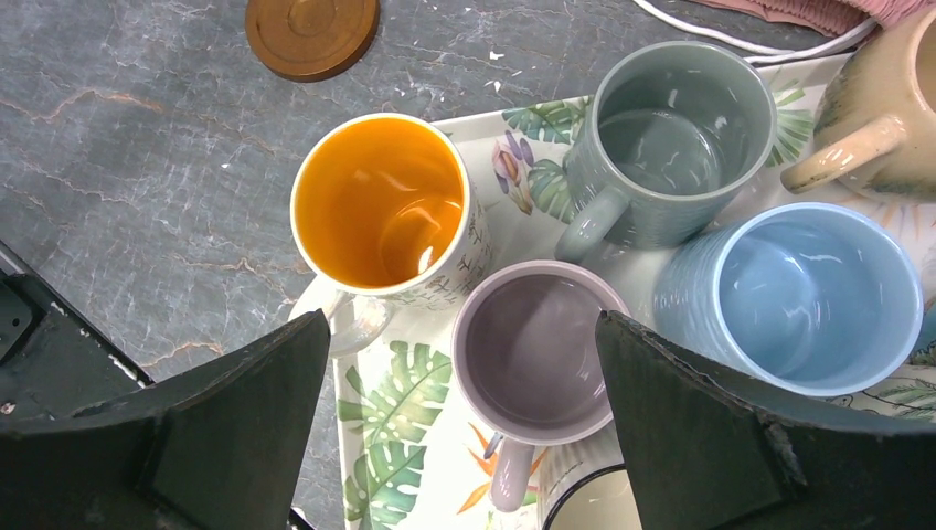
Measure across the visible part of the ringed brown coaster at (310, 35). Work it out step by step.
Physical size ≈ 10.2 cm
Edges: (248, 40), (372, 40)
Size in pixels = 372 − 248 = 124 px
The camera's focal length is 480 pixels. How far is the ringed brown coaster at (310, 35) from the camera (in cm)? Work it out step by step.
Distance = focal length × physical size / size in pixels = 480 × 10.2 / 124 = 39.5 cm
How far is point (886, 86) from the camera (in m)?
0.238
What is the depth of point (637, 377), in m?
0.115
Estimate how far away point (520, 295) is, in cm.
31.1
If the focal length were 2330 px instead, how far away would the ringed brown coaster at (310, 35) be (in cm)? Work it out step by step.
Distance = focal length × physical size / size in pixels = 2330 × 10.2 / 124 = 191.7 cm
